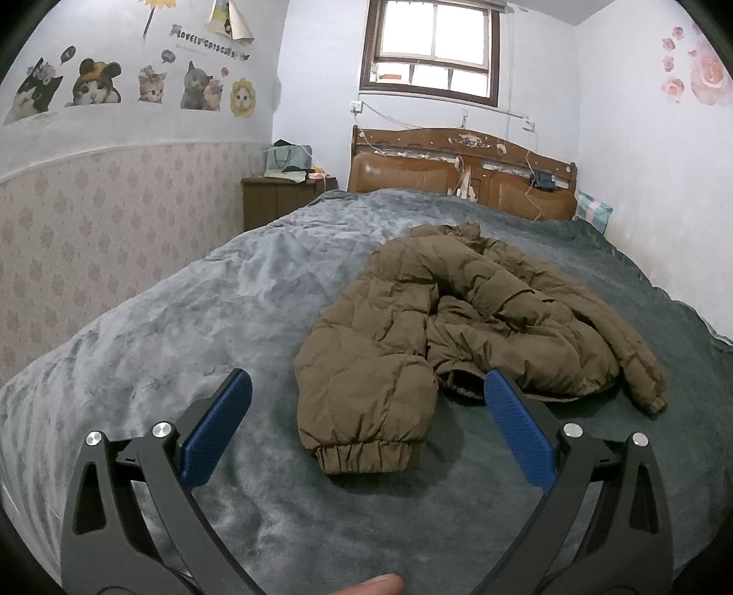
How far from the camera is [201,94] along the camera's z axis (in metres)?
1.166

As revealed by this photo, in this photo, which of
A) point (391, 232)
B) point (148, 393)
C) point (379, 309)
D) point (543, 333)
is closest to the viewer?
point (148, 393)

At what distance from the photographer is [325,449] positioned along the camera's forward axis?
213mm

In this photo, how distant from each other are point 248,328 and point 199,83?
5.522ft

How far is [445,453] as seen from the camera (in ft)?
0.834

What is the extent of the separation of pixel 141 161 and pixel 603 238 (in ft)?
8.827

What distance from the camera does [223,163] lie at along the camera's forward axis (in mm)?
1618

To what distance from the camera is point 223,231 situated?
1.817 meters

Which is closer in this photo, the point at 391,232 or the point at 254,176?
the point at 391,232

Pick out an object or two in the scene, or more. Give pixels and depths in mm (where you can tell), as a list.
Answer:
- bed (183, 321): 398 mm
- elastic cuff (366, 456): 202 mm
- dark nightstand (284, 196): 1876 mm
- brown puffer jacket (440, 321)

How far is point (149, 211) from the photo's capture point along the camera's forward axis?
3.613 ft

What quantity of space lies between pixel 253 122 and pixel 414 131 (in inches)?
49.59

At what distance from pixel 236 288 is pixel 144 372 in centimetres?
28.4

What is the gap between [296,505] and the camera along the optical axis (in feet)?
0.595

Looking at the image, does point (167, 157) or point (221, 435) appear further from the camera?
point (167, 157)

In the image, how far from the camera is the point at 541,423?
0.073 m

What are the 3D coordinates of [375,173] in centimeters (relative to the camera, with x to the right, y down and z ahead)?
(8.6, -89.4, 197.4)

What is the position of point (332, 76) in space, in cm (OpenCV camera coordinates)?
(-25.9, -178.9, 181.0)
